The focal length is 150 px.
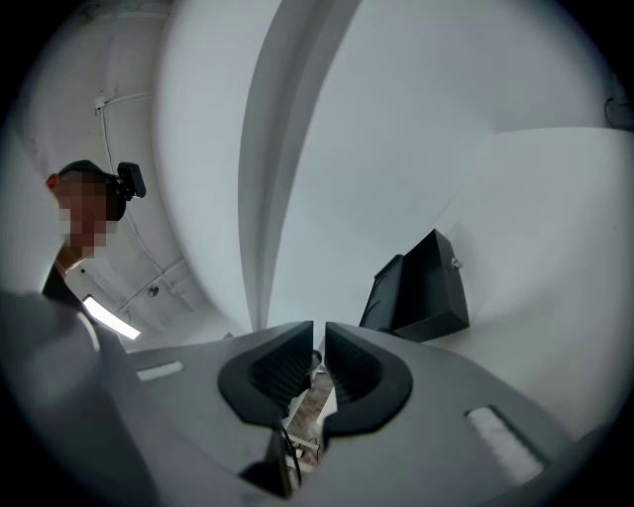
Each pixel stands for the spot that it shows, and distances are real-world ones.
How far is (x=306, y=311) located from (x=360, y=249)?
0.724 meters

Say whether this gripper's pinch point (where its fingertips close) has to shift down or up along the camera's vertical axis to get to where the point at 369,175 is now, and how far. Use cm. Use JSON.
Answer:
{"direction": "up", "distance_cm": 29.8}

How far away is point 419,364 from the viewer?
1.96 inches

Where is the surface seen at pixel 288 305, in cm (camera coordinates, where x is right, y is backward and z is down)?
(-24.1, -116.8, 44.0)

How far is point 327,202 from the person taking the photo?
0.558 meters

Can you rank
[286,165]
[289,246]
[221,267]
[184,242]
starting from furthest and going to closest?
[184,242] → [221,267] → [289,246] → [286,165]

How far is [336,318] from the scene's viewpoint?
96.0 centimetres

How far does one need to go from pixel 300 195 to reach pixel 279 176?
125 mm

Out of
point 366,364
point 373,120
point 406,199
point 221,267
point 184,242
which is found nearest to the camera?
point 366,364

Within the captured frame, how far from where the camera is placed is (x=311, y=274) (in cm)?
82.8

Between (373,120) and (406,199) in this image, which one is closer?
(373,120)

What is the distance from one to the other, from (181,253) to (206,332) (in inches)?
70.07

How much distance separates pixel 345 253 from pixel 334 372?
0.568 meters

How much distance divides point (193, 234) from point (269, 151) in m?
1.055

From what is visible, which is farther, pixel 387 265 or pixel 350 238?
pixel 350 238

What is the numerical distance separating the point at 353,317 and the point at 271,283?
63.6cm

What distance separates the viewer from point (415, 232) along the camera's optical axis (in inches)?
18.37

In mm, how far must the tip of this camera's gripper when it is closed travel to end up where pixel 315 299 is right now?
879

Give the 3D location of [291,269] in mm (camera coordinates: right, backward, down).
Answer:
(-161, -890, 110)

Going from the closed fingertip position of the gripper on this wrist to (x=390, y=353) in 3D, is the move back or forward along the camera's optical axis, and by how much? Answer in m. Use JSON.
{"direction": "back", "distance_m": 0.043}

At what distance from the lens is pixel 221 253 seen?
3.035ft

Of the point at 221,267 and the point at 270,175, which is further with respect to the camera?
the point at 221,267

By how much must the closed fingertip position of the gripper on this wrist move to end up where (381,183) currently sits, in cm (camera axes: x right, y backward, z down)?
(21.0, -32.7, -27.1)

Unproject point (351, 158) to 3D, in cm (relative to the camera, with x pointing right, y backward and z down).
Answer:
(10.6, -43.1, -29.9)

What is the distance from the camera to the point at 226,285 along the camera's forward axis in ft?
4.128

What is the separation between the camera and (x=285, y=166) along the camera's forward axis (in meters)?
0.548

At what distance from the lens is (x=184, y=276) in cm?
208.1
